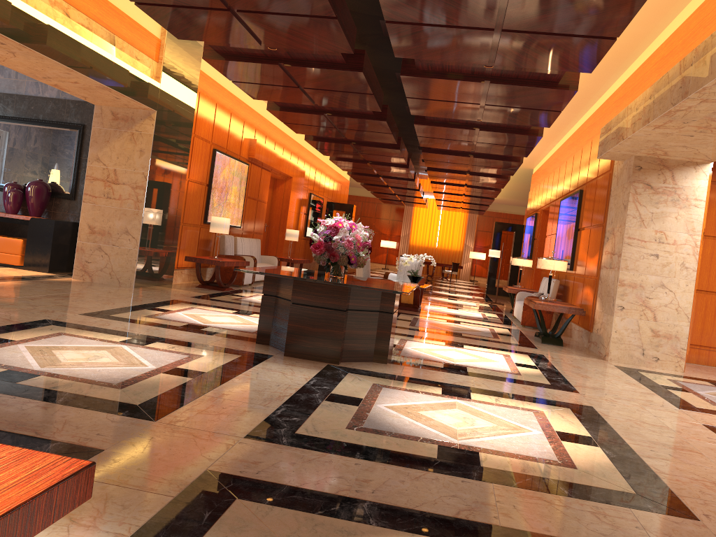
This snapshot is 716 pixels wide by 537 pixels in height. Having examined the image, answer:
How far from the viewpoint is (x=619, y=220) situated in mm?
8458

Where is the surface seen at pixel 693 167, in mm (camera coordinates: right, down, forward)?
(4362, -990, 8043)

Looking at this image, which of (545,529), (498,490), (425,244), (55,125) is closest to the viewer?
(545,529)

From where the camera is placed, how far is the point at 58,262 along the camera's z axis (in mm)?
10222

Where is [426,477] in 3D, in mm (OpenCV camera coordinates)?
(337, 1158, 3064)

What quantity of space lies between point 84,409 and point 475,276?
30228 mm

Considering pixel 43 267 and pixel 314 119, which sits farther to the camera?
pixel 314 119

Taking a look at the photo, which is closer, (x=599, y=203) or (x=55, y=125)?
(x=599, y=203)

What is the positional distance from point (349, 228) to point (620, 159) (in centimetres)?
450

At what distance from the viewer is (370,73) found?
8.51 metres

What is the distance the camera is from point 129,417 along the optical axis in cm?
339

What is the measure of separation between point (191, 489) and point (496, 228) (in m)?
19.4

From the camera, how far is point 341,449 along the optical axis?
3.32m

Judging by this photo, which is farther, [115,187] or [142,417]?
[115,187]

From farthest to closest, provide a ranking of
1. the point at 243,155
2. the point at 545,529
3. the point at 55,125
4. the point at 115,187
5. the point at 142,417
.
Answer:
the point at 243,155 > the point at 55,125 > the point at 115,187 > the point at 142,417 > the point at 545,529

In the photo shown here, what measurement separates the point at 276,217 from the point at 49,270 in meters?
7.85

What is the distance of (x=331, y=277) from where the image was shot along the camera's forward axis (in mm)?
6184

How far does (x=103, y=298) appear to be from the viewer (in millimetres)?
7965

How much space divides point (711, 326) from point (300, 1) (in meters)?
7.39

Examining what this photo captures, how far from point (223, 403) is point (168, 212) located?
22.9 ft

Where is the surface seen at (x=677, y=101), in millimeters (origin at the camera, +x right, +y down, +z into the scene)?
(2905, -1292, 5638)

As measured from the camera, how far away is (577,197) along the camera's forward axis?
36.5 ft

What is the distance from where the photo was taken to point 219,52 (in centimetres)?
813
